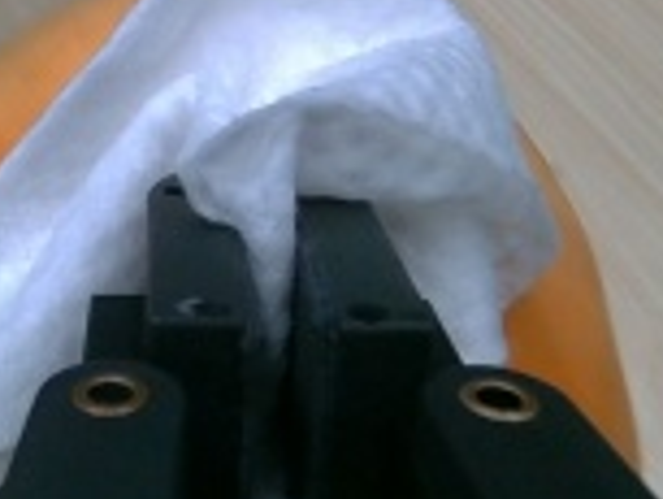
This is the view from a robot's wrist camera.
The z-distance from the camera to the wipe near [257, 154] is 3.4 inches.
The camera's distance to the spot at [587, 110] comes out to 12.4 inches.
The estimated distance from the wipe near [257, 154] to the spot at [656, 80] is 10.7 inches.
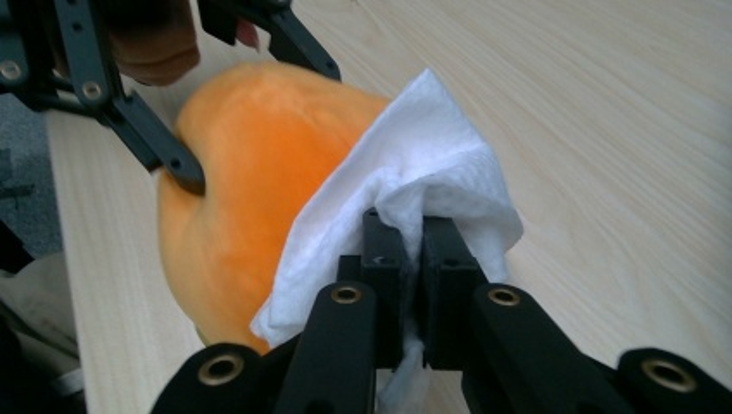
The z-distance from the camera to the spot at [494, 40] is 11.7 inches.
The camera's distance to the bunched white tissue near [406, 202] comes out to 3.4 inches.
The estimated distance from the spot at [294, 57] to the bunched white tissue near [406, 202] is 4.2 inches.
